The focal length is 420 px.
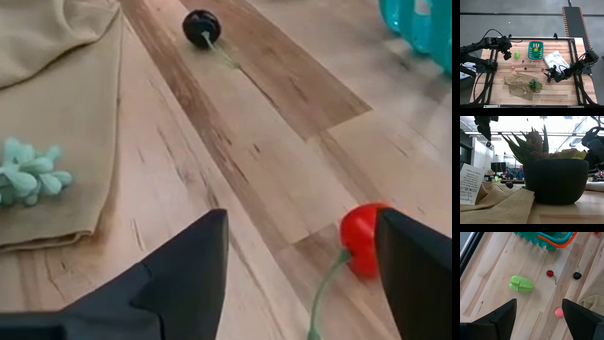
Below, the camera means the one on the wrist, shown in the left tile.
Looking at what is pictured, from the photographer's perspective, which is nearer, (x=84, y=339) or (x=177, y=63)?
(x=84, y=339)

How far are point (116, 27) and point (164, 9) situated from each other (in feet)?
0.136

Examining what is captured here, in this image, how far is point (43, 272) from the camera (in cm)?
18.1

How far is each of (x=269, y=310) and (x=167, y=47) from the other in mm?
201

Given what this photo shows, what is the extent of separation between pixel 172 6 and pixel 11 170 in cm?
21.1

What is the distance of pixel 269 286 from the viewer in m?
0.158

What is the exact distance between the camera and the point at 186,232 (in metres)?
0.091

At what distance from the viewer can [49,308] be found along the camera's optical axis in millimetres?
169

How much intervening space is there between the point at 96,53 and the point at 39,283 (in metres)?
0.169

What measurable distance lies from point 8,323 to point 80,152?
19.2 cm

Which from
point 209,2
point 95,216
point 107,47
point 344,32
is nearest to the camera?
point 95,216

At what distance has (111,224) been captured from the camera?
7.57 inches

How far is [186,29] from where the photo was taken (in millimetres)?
271

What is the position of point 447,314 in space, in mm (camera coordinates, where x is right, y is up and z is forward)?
(38, -25, 69)

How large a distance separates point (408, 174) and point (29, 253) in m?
0.169

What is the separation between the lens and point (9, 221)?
0.198 meters

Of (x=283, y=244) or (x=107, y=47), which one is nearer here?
(x=283, y=244)

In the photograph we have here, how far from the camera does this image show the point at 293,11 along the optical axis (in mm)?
298

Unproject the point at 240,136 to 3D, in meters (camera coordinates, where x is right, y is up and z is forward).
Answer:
(0.008, 0.018, 0.217)

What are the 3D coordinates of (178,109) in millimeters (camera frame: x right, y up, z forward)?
(-26, 34, 240)

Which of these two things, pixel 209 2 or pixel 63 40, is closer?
pixel 63 40

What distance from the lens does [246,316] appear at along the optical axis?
0.152 meters

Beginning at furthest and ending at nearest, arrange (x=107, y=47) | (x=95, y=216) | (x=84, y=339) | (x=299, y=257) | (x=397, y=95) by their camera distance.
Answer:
(x=107, y=47), (x=397, y=95), (x=95, y=216), (x=299, y=257), (x=84, y=339)
